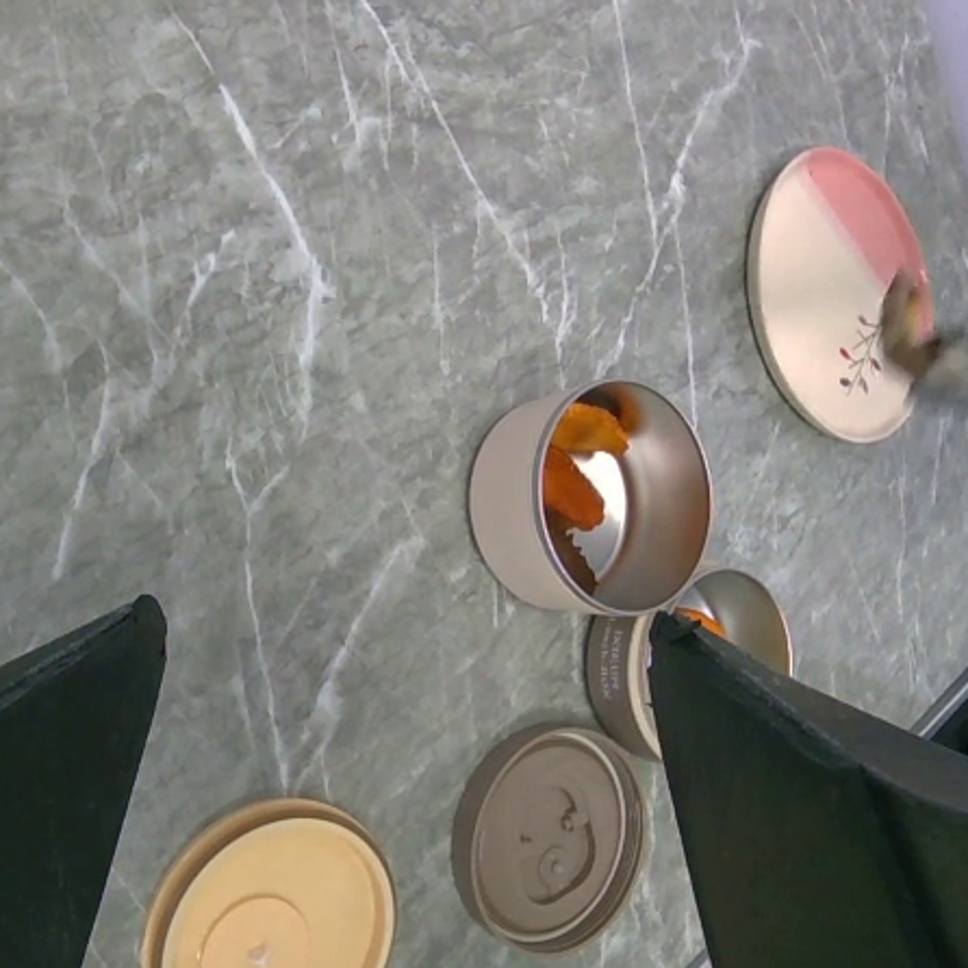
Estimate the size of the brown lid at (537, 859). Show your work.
Real span ≈ 11.4 cm
Opposite edges: (502, 936), (596, 733)
Span in pixels = √((596 − 502)² + (936 − 733)²) = 224 px
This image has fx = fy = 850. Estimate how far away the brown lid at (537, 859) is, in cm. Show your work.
Distance from the camera = focal length × real span ÷ span in pixels = 850 × 11.4 ÷ 224 = 43.3 cm
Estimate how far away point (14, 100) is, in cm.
33.3
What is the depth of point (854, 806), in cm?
7.6
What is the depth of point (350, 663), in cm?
39.9
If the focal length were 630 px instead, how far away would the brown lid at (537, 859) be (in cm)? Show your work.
Distance from the camera = focal length × real span ÷ span in pixels = 630 × 11.4 ÷ 224 = 32.1 cm
